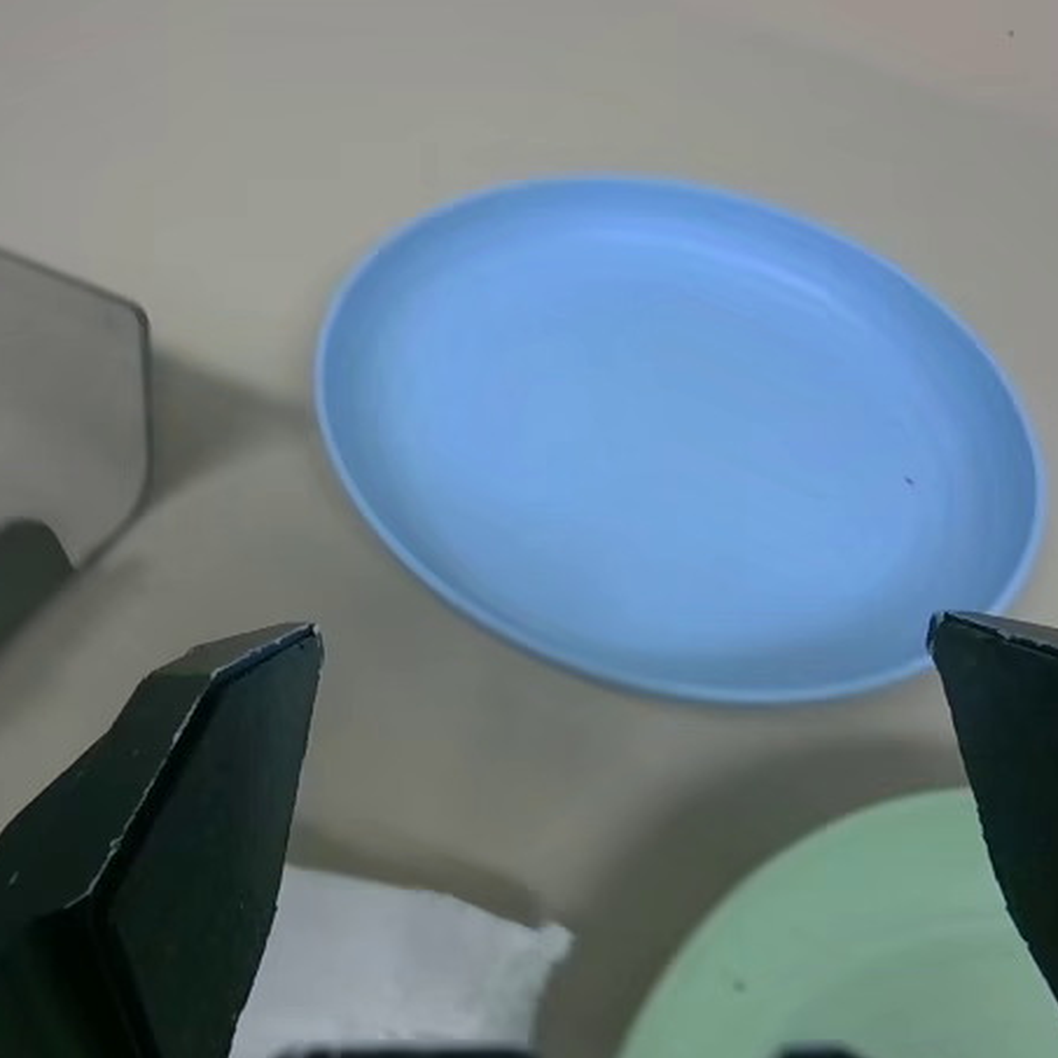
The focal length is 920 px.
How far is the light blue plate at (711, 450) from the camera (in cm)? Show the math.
Actual size ≈ 19.2 cm
Edge pixels: (328, 323), (1031, 557)
Size in the image = √((1031 - 328)² + (557 - 323)²) = 741 px
Depth = focal length · actual size / size in the image = 920 · 19.2 / 741 = 23.8 cm
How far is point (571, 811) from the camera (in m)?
0.19
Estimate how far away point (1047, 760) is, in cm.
8.2
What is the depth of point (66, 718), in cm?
19.4
